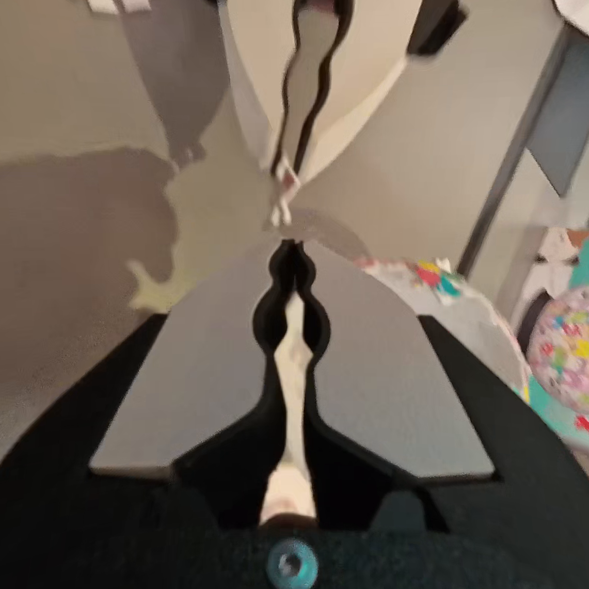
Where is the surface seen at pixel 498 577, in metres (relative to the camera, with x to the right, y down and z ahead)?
(0.024, 0.033, 0.050)

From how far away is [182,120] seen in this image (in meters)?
0.208

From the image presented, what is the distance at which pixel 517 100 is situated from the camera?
1.173ft

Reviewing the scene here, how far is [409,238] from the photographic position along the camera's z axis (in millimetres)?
313

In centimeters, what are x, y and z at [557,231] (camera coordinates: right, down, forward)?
(26.4, -6.5, 41.1)

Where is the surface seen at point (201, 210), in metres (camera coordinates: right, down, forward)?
(-0.050, -0.046, 0.221)

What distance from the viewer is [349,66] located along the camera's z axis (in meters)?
0.135

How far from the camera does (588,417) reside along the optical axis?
331 mm

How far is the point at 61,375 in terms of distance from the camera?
19.8 centimetres

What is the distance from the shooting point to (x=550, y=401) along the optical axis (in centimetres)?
35.5

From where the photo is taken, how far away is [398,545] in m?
0.053

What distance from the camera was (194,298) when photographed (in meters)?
0.100
